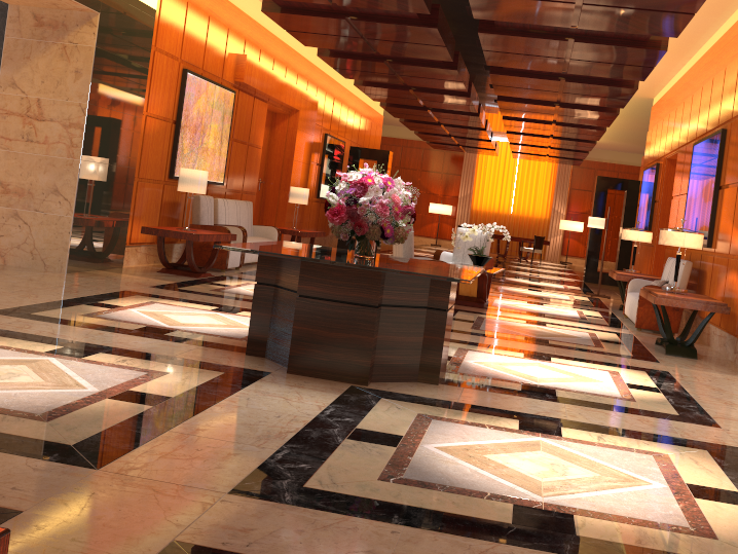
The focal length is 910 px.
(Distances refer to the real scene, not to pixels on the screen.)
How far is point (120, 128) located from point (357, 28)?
319 cm

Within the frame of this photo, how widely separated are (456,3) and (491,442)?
9.49 metres

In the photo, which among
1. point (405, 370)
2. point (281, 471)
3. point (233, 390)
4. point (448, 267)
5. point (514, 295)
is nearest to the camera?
point (281, 471)

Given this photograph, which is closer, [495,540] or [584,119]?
[495,540]

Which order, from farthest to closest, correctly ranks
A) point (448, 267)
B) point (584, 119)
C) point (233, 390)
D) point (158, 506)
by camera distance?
point (584, 119), point (448, 267), point (233, 390), point (158, 506)

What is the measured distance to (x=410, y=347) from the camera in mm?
5953

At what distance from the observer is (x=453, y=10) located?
13316 mm

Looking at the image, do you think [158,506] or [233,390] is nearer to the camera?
[158,506]

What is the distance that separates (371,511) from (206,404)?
1564 mm

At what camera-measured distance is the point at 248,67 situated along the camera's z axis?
13.9 m

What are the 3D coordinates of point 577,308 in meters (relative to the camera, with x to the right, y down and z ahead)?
(3.06, 0.47, 13.39)

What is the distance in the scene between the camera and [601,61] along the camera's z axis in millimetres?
11159

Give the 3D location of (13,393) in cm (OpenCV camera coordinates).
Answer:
(-169, 55, 445)

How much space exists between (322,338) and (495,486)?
2059 millimetres

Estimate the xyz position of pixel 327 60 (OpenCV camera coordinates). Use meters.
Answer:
(-0.65, -3.38, 14.01)

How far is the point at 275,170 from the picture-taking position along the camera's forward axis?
17.2 m

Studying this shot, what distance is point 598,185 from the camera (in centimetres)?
2091

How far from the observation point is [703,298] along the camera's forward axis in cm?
928

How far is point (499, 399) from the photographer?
19.0 ft

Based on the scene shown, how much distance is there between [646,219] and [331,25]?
855cm

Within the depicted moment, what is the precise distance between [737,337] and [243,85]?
844 cm

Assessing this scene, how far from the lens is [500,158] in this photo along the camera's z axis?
3257 centimetres

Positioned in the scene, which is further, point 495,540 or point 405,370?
point 405,370
